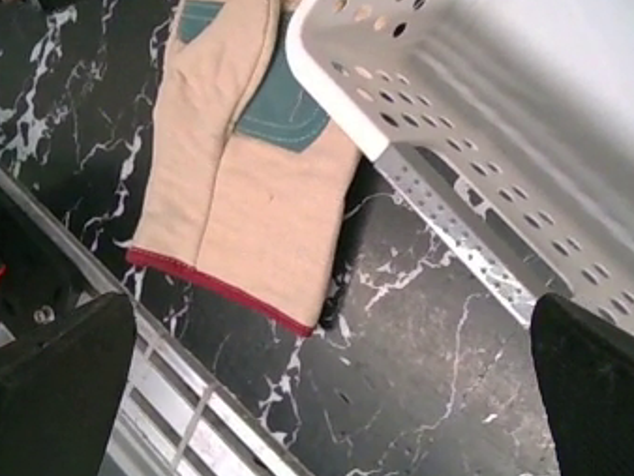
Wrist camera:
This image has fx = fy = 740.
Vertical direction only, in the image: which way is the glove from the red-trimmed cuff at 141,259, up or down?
Up
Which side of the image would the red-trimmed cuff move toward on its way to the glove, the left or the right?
Right
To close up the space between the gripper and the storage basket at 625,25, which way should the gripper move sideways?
Right
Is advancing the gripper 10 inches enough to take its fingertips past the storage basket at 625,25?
Yep
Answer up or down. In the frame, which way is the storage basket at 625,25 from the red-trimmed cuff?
Up
